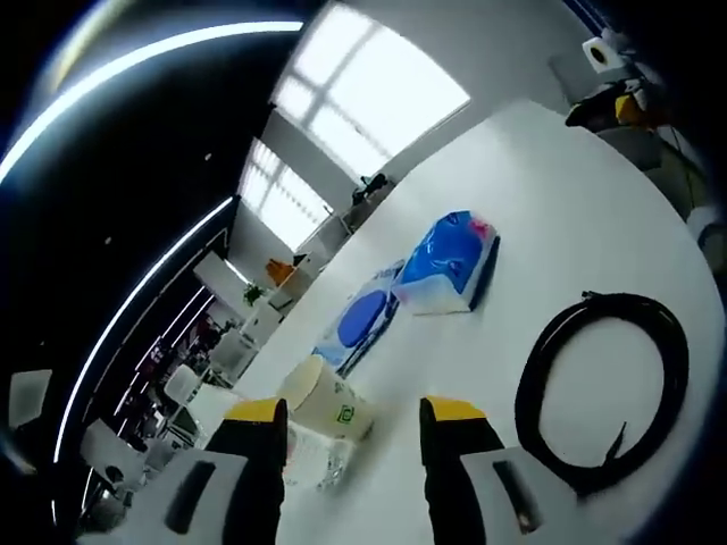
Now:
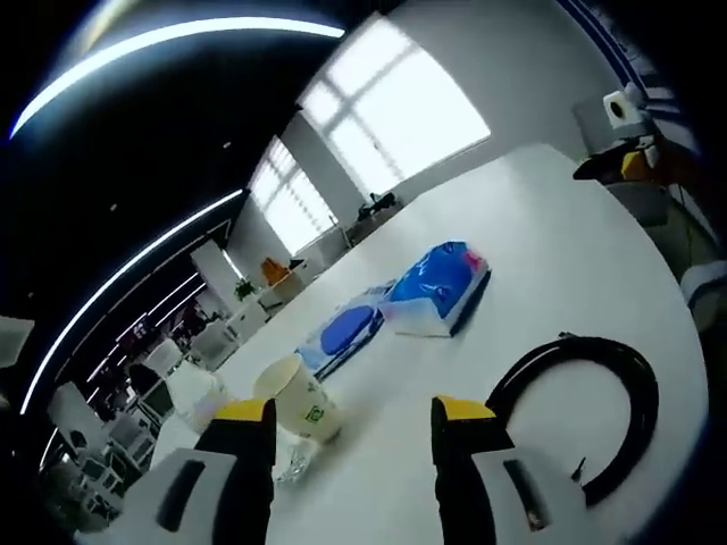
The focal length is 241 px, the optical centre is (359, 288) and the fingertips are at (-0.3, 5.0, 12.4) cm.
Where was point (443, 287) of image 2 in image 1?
[455, 261]
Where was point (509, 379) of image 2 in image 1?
[539, 348]
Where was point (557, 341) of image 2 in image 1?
[582, 301]
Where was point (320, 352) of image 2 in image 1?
[340, 346]
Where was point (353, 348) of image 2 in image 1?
[373, 336]
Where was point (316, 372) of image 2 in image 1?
[339, 368]
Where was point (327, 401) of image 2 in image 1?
[355, 397]
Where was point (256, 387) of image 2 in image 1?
[280, 396]
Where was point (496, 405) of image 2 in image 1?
[530, 377]
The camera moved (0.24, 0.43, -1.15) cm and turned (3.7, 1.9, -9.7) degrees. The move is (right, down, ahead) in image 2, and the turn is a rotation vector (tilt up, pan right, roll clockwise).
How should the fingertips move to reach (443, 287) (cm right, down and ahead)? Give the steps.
In image 1: (455, 261)
Lens distortion: small
With the camera's turn undone = (455, 261) rotated by (-3.7, -1.9, 9.7) degrees = (447, 292)
Disparity in y = 292 − 287 = 5 px, too small to triangulate
Depth by eye ≈ 25.3 cm
Right of the camera ≈ 9.2 cm
Down from the camera ≈ 0.0 cm
Offset = (right, down, depth) − fingertips = (9.2, 0.0, 25.3) − (-0.3, 5.0, 12.4) = (9.5, -5.0, 12.9) cm
Between the fingers? no
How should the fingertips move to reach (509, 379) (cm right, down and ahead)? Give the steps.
In image 1: (539, 348)
Lens distortion: too large to triangulate
Depth by eye ≈ 14.5 cm
Right of the camera ≈ 11.2 cm
Down from the camera ≈ 6.9 cm
Offset = (right, down, depth) − fingertips = (11.2, 6.9, 14.5) − (-0.3, 5.0, 12.4) = (11.5, 1.9, 2.1) cm
Between the fingers? no
